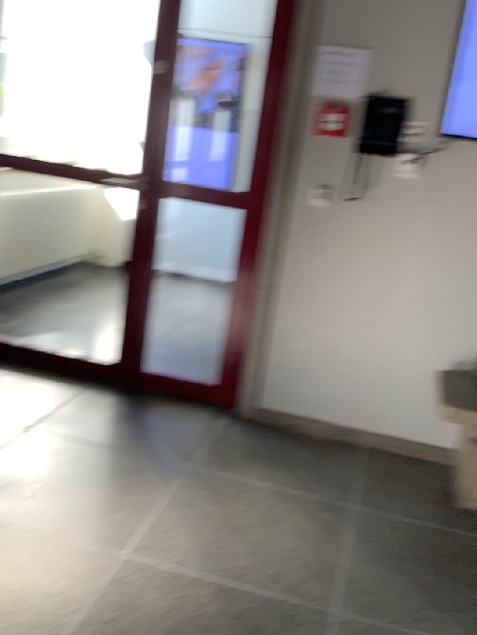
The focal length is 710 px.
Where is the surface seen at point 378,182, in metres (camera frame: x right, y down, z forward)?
(0.64, -0.61, 3.18)

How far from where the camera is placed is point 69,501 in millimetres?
2586

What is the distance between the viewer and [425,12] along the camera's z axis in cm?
297

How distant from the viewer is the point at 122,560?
7.56 ft

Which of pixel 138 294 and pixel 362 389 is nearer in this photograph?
pixel 362 389

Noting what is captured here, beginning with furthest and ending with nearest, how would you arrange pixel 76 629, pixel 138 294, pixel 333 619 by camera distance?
pixel 138 294
pixel 333 619
pixel 76 629

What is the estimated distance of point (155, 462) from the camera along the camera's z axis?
298 cm

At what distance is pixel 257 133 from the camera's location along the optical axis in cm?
330

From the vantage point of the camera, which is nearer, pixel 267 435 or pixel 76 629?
pixel 76 629

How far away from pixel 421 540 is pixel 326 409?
0.93 metres

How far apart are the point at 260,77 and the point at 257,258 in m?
0.84

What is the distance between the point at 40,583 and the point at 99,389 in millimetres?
1595

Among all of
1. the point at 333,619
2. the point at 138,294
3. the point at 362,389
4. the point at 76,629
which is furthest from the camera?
the point at 138,294

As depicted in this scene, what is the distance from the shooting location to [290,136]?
10.6 feet

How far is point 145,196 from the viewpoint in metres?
3.47

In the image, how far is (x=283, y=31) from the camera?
3149 mm

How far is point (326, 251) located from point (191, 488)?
4.09 feet

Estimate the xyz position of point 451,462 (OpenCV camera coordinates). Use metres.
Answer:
(0.98, 0.67, 3.24)

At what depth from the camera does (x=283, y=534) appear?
2581 millimetres

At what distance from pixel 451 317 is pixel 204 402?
131 cm

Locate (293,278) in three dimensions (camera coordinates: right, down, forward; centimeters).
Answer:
(26, -19, 336)

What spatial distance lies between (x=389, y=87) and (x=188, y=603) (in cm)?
224
